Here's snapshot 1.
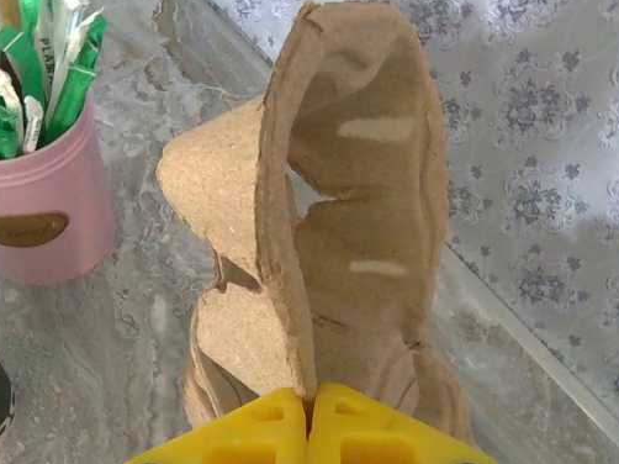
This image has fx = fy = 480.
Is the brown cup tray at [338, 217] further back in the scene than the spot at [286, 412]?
Yes
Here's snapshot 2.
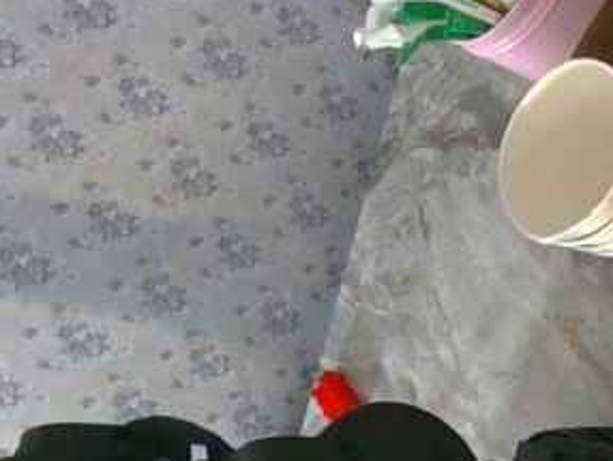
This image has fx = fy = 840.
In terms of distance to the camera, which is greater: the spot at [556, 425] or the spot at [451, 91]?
spot at [451, 91]
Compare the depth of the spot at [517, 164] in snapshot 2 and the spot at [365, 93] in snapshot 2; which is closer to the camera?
spot at [517, 164] in snapshot 2
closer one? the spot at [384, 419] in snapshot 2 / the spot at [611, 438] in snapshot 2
spot at [384, 419] in snapshot 2
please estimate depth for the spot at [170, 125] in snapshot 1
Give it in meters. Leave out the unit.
0.497
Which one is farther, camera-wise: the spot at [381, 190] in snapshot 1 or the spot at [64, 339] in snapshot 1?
spot at [64, 339] in snapshot 1
